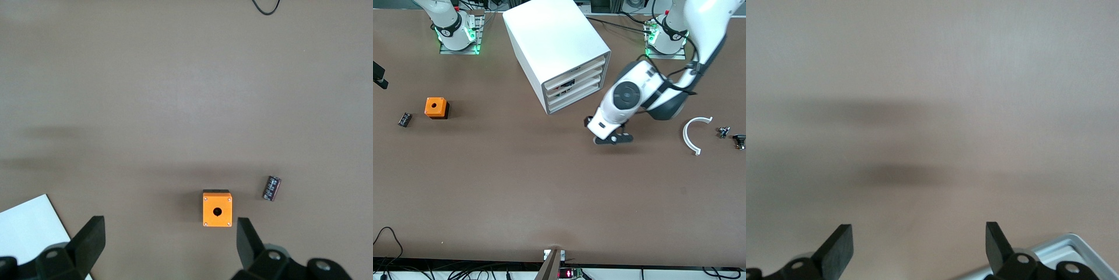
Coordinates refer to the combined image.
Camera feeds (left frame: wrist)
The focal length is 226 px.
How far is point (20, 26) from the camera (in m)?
0.620
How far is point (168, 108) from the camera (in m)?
0.613
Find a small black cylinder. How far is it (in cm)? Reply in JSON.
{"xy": [271, 188], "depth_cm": 59.1}
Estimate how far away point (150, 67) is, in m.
0.608
